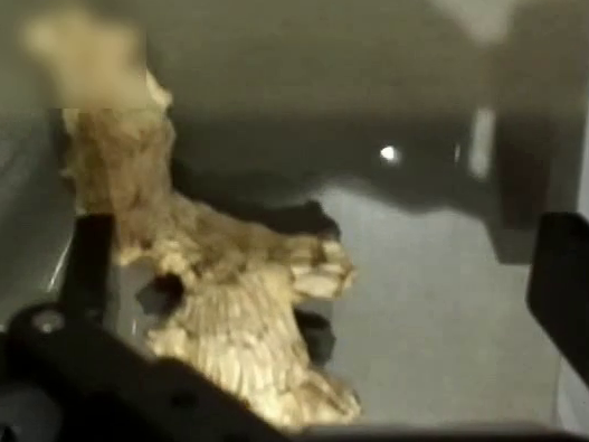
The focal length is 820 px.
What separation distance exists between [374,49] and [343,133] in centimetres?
1.8

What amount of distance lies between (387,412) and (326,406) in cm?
3.0

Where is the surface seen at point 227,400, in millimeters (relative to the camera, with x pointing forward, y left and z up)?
(94, 8, -20)

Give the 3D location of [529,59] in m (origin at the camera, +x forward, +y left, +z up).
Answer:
(0.165, -0.045, 0.031)

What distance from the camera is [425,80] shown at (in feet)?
0.541

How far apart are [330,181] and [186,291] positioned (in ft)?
0.123

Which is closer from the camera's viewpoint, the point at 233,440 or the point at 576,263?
the point at 233,440

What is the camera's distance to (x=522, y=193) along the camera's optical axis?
176mm

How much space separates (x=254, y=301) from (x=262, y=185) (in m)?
0.024

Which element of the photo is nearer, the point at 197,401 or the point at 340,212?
the point at 197,401

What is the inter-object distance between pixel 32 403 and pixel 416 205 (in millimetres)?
94

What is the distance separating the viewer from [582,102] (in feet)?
0.554

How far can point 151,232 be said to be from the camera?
0.538 feet

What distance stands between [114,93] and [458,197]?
0.074 metres

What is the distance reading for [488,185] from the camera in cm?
17.4

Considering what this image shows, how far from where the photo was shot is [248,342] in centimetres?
16.4

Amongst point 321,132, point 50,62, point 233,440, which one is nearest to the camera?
point 233,440

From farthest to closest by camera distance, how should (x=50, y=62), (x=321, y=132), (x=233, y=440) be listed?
(x=321, y=132), (x=50, y=62), (x=233, y=440)

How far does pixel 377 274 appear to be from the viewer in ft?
0.594

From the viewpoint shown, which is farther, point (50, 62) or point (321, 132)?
point (321, 132)

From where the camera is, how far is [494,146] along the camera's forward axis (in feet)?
0.562

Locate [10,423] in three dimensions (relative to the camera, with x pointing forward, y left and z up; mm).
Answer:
(111, 39, -28)

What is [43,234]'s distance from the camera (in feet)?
0.565
